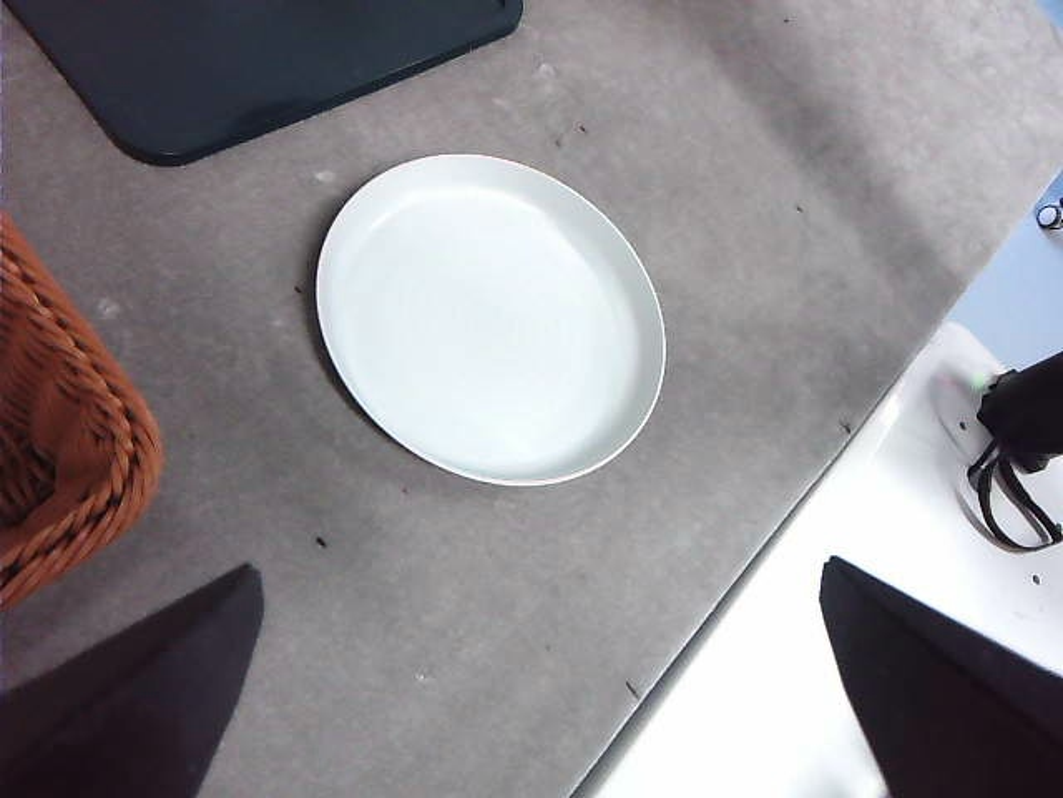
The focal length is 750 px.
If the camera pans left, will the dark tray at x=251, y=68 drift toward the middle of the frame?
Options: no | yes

yes

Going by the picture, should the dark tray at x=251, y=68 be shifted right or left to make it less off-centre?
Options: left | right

right

